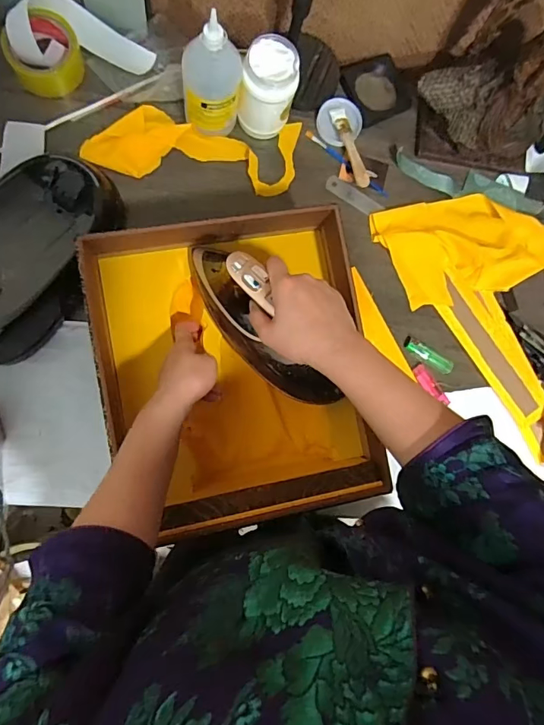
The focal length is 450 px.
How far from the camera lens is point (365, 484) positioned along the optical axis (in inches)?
21.52

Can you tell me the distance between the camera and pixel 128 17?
0.680 m

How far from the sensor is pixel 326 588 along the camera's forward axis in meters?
0.284

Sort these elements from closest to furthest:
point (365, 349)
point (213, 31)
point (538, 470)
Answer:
point (365, 349) < point (213, 31) < point (538, 470)

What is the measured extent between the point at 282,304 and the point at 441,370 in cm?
39.5

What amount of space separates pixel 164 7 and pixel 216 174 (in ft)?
0.857

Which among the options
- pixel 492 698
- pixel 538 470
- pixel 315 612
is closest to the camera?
pixel 492 698

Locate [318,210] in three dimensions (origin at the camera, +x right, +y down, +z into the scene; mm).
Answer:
(57, -187, 557)

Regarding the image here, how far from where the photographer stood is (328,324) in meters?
0.428

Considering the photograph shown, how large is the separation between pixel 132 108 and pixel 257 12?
241 mm

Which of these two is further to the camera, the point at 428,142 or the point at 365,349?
the point at 428,142

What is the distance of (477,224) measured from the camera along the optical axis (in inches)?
28.86

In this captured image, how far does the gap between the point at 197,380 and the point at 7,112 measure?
497 mm

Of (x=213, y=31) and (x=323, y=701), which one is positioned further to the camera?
(x=213, y=31)

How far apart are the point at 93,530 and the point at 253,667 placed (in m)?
0.176

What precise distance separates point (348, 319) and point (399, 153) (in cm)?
41.9

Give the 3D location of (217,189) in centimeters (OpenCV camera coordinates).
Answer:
(-8.4, -26.6, 70.0)

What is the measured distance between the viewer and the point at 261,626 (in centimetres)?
27.7

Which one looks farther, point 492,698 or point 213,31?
point 213,31

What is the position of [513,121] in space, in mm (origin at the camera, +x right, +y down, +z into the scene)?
(358, -356, 672)

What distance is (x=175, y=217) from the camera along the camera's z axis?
701 mm

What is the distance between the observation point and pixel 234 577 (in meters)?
0.331

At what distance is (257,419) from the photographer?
25.09 inches
